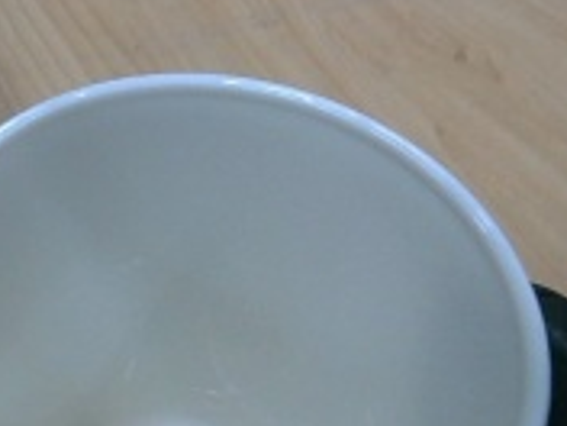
- Can you tell how far the white cup at (217,375) is from the camera?
A) 5.3 inches
B) 9.9 inches
- A
- Please report the distance between the lens and the point at (336,221).
A) 4.0 inches
B) 6.1 inches
- A
- Give me the difference in range between the point at (562,98) and the point at (272,172), the first being farther.
A) 2.7 inches
B) 5.2 inches
C) 9.9 inches
D) 18.8 inches
- C
- Would you say the point at (211,30) is behind the point at (291,198), depth-wise, from the camera's view?
A) Yes
B) No
- A
- Checking: how far is the point at (291,198) from the white cup at (217,375)?
A) 3.9 inches
B) 1.9 inches
- B
- Tell me the distance between the camera and the point at (146,233).
A) 2.3 inches
B) 1.2 inches
C) 0.6 inches
D) 4.3 inches
- D
- How far apart are the point at (562,98) and the point at (211,30) in real space, point to point?
A) 6.3 inches
B) 3.1 inches
- A
- From the camera, how far is the point at (182,227)?
A) 2.4 inches
B) 4.3 inches
- B
